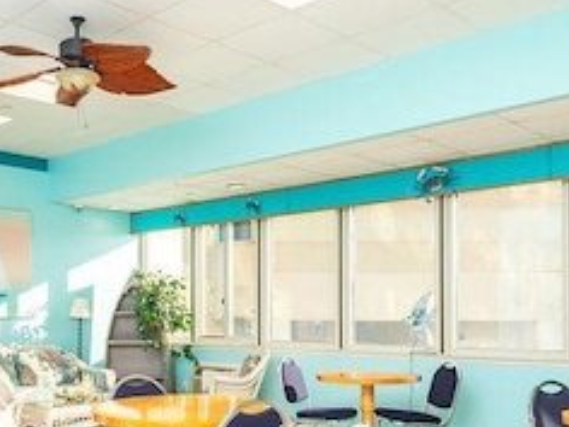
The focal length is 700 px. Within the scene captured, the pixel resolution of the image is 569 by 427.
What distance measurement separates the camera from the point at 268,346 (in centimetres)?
822

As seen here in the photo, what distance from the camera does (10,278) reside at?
749 centimetres

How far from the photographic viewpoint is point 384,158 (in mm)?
6646

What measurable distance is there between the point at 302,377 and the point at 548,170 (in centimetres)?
279

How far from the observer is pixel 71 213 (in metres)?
8.43

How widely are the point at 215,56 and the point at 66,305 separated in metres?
4.22

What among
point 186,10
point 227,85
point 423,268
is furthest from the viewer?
point 423,268

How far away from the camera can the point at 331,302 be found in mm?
7917

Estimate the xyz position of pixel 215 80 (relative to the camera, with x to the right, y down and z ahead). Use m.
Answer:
(-0.59, -1.04, 5.79)

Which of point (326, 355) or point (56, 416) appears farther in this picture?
point (326, 355)

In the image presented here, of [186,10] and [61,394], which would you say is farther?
[61,394]

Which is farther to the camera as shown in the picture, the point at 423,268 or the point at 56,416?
the point at 423,268

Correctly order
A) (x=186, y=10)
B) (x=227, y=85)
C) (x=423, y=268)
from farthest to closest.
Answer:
1. (x=423, y=268)
2. (x=227, y=85)
3. (x=186, y=10)

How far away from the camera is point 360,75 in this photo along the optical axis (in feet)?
19.0

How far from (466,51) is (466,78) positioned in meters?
0.17

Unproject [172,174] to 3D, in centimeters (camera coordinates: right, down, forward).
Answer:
(-113, -38, 697)

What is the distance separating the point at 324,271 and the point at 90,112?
3.14 meters

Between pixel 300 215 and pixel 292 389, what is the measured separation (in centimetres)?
224

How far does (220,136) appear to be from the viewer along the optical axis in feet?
21.8

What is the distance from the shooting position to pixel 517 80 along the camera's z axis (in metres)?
5.13

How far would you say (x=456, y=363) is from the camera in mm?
6879

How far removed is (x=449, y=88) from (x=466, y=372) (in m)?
2.75

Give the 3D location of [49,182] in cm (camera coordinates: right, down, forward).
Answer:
(-284, -40, 822)
